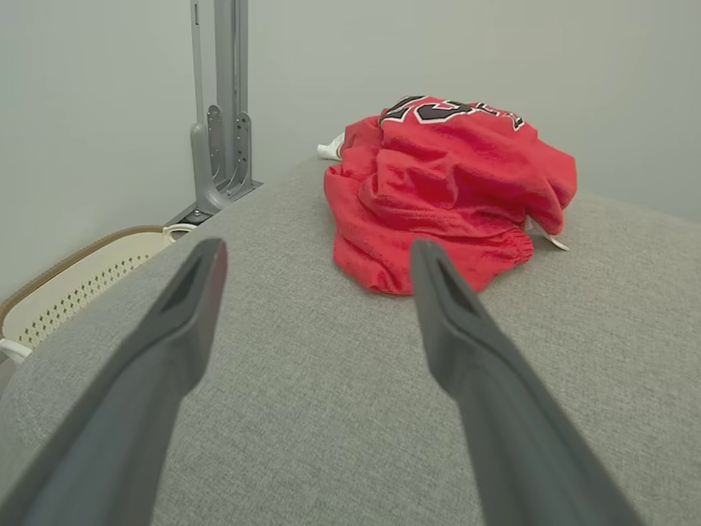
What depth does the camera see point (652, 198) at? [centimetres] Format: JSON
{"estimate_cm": 76.2}

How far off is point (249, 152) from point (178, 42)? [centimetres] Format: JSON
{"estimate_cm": 27.4}

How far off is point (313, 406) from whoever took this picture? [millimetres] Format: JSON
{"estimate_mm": 237}

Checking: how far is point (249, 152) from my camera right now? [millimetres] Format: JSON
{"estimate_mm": 922}

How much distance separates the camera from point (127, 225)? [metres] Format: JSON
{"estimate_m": 0.690}

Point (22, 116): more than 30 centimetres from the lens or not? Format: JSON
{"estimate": true}

